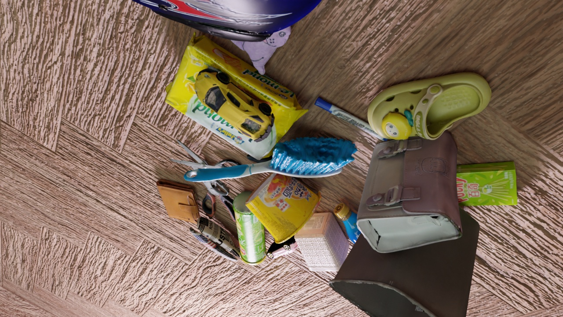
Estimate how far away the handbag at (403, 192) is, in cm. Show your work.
Edge pixels: (409, 137), (409, 248)
Actual size parallel to the image plane: about 18.2 cm
Size in pixels = 248 - 137 = 111 px
Focal length: about 400 px
Depth = focal length * actual size / size in pixels = 400 * 18.2 / 111 = 65.6 cm
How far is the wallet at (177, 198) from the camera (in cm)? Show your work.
Edge pixels: (157, 180), (196, 223)
Actual size parallel to the image plane: about 15.1 cm
Size in pixels = sqrt((196 - 157)^2 + (223 - 180)^2) = 58 px
Depth = focal length * actual size / size in pixels = 400 * 15.1 / 58 = 104.1 cm
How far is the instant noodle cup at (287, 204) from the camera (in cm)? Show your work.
Edge pixels: (274, 239), (319, 193)
Actual size parallel to the image plane: about 13.8 cm
Size in pixels = sqrt((319 - 274)^2 + (239 - 193)^2) = 64 px
Depth = focal length * actual size / size in pixels = 400 * 13.8 / 64 = 86.2 cm
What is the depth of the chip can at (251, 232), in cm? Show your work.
Edge pixels: (244, 191), (256, 264)
Actual size parallel to the image plane: about 18.6 cm
Size in pixels = sqrt((256 - 244)^2 + (264 - 191)^2) = 74 px
Depth = focal length * actual size / size in pixels = 400 * 18.6 / 74 = 100.5 cm
